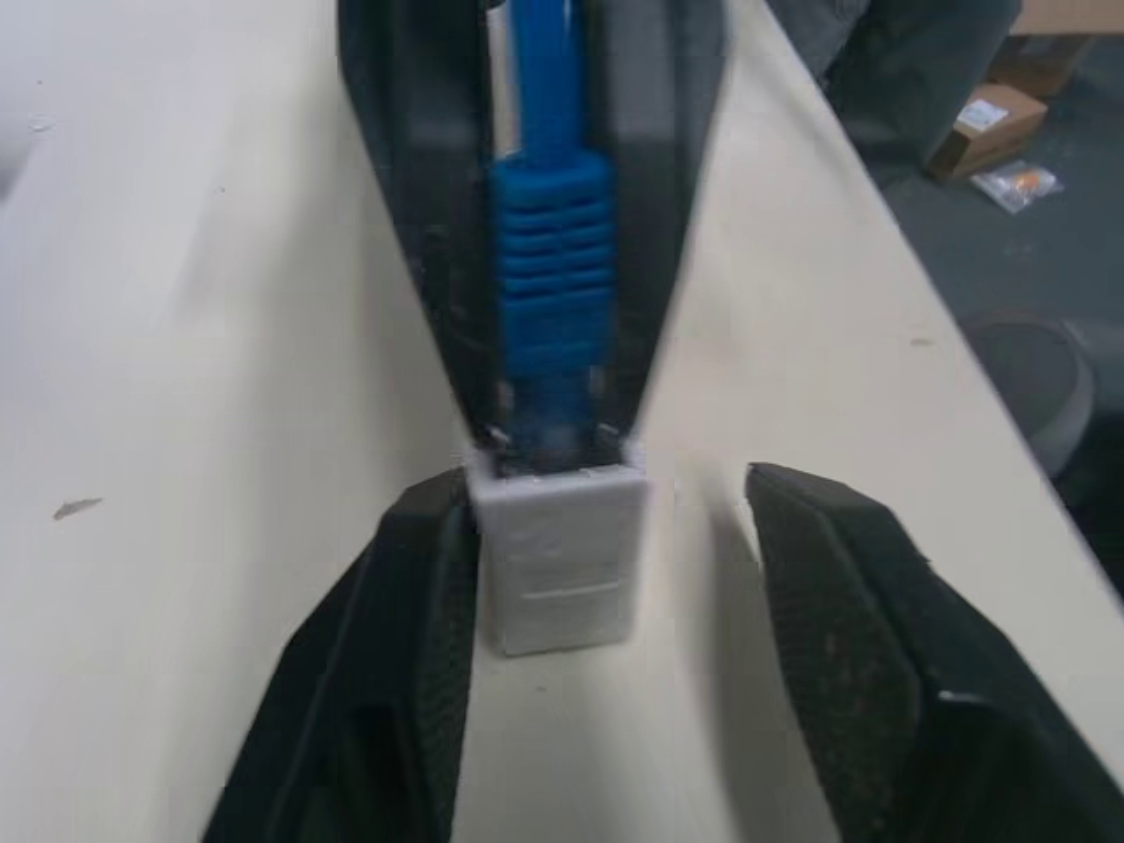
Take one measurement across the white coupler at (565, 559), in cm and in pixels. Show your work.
True size ≈ 2.0 cm
Endpoints: (484, 562), (638, 558)
Apparent size = sqrt((638 - 484)^2 + (562 - 558)^2) = 154 px
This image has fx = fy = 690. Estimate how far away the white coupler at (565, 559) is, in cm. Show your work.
Depth = focal length * true size / apparent size = 690 * 2.0 / 154 = 9.0 cm
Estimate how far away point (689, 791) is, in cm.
8.7
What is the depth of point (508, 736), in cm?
9.1
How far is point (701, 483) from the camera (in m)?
0.11
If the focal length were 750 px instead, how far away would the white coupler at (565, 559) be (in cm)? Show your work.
Depth = focal length * true size / apparent size = 750 * 2.0 / 154 = 9.7 cm
